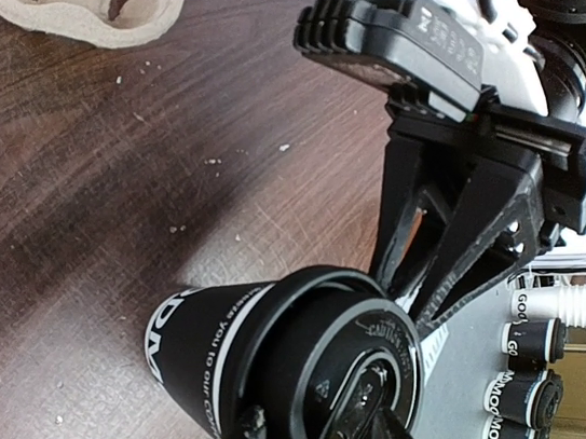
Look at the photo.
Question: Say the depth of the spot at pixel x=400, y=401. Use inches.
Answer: 4.5 inches

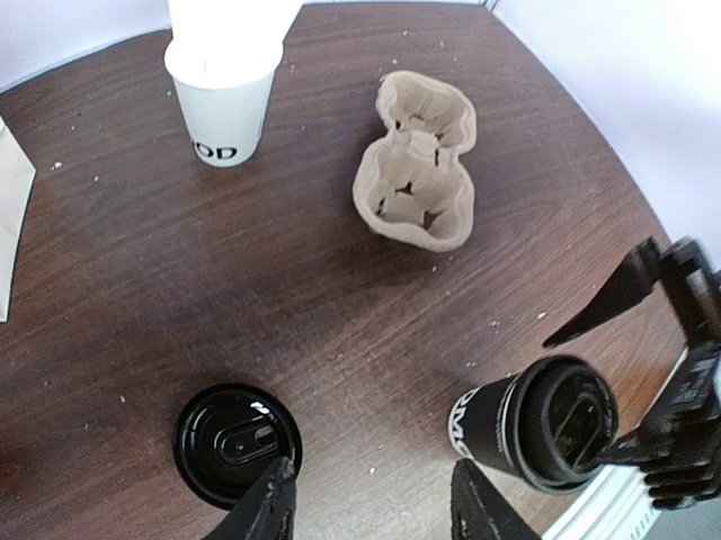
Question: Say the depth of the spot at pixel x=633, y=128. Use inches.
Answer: 20.3 inches

